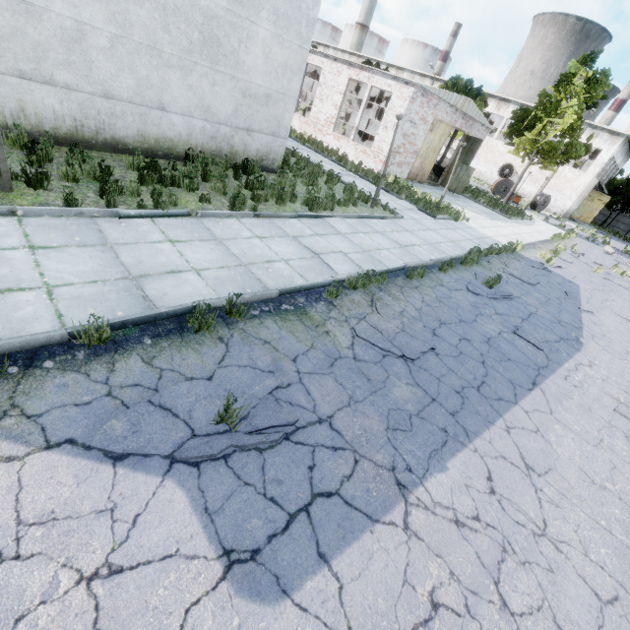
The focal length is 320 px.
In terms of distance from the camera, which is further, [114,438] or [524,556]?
[524,556]

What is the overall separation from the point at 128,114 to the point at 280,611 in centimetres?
1056

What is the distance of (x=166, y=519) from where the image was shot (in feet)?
8.45

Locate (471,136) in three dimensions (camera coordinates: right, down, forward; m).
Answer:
(11.62, -13.30, 23.45)

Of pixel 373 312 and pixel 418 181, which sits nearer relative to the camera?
pixel 373 312

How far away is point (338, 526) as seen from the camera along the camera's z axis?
2951 mm

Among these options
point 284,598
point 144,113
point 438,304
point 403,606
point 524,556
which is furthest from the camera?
point 144,113

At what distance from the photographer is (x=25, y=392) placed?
299 centimetres

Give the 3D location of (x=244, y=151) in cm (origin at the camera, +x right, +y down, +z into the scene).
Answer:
(-244, -568, 1092)

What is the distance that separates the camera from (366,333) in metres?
5.58

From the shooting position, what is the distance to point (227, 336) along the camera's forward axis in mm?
4457

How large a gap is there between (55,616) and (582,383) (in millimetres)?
8816

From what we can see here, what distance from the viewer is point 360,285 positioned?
263 inches

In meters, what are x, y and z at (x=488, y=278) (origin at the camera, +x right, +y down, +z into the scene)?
(5.28, -1.12, 9.58)

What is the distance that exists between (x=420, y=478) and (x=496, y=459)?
1380mm

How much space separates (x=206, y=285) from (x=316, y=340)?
78.7 inches

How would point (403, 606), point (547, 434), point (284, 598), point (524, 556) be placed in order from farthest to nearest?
point (547, 434) > point (524, 556) > point (403, 606) > point (284, 598)

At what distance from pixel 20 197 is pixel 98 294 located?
3085mm

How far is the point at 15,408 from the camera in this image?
113 inches

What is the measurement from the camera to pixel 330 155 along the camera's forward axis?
63.0 ft

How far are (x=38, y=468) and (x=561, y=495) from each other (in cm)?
580

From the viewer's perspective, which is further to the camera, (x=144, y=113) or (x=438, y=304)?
(x=144, y=113)

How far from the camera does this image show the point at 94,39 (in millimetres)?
7027
